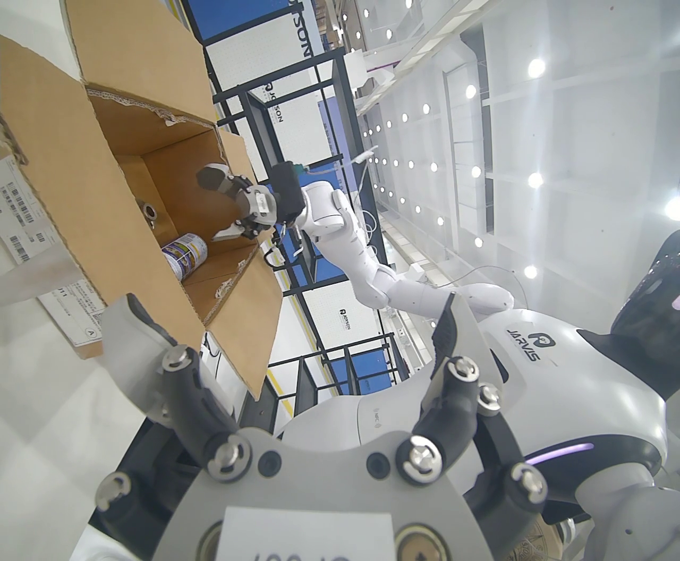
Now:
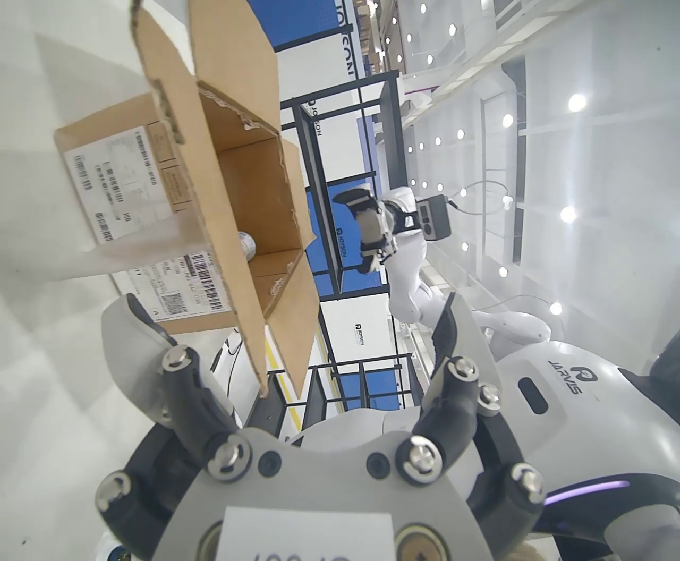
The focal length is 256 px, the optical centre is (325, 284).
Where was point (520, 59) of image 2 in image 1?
[478, 28]
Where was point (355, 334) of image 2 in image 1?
[341, 319]
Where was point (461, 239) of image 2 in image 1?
[436, 214]
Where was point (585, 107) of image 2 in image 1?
[545, 72]
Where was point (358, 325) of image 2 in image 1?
[342, 310]
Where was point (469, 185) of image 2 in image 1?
[439, 160]
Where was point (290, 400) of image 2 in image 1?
[281, 393]
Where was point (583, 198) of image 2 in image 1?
[549, 163]
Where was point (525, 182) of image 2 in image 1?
[492, 152]
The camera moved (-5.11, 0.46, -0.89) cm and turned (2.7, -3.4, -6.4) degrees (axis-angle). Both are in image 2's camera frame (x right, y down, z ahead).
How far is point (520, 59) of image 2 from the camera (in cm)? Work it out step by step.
Match in image 1: (478, 28)
Lens distortion: too large to triangulate
Estimated depth ≈ 377.7 cm
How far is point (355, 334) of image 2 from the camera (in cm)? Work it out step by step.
Match in image 1: (341, 319)
Lens distortion: small
Corrected for the turn = (341, 319) rotated by (-2.7, 3.4, 6.4) degrees = (352, 334)
Disparity in x = 352 − 355 = -3 px, too small to triangulate
Estimated depth ≈ 360.7 cm
